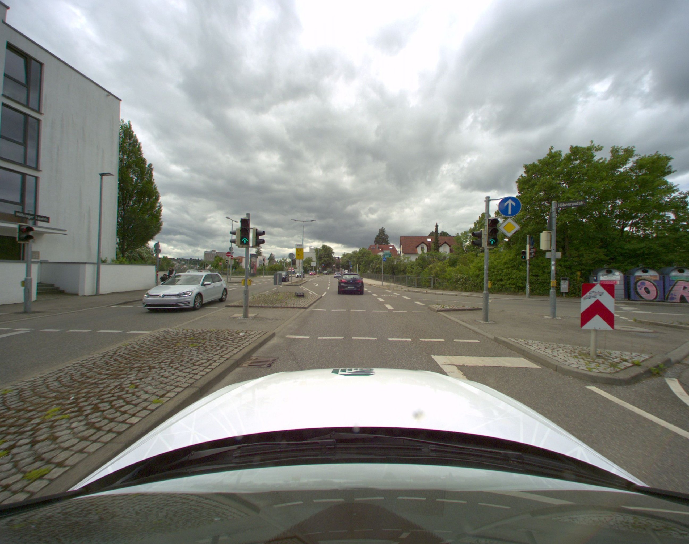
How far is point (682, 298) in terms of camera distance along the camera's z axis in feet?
39.0

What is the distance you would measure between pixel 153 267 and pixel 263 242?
13.7 meters

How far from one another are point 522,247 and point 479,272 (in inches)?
122

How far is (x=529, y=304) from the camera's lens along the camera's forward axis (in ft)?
41.3

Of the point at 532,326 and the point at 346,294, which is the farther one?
the point at 346,294

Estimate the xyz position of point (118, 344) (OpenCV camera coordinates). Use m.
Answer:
(-4.27, 1.35, 4.78)

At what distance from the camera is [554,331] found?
6408 millimetres

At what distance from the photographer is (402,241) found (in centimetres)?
7062

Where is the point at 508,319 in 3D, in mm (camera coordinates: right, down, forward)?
(4966, 1514, 8055)

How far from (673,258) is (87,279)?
29163 millimetres

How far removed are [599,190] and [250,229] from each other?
17.4 m

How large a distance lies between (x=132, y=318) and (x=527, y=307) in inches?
590

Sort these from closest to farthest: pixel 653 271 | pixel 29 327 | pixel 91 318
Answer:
pixel 29 327 < pixel 91 318 < pixel 653 271

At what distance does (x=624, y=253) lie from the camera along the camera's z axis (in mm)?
14482

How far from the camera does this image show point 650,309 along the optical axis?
10694 millimetres

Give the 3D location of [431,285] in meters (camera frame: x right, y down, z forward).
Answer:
(7.08, 1.30, 22.14)

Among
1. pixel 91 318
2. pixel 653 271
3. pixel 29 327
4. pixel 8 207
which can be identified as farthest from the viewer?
pixel 8 207

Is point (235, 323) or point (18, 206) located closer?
point (235, 323)

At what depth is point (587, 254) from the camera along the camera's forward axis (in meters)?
14.3

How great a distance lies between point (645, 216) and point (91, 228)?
31.4 m

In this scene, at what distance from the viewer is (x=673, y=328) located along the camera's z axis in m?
6.89

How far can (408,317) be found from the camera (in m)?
8.54

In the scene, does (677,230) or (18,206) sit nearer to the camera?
(677,230)
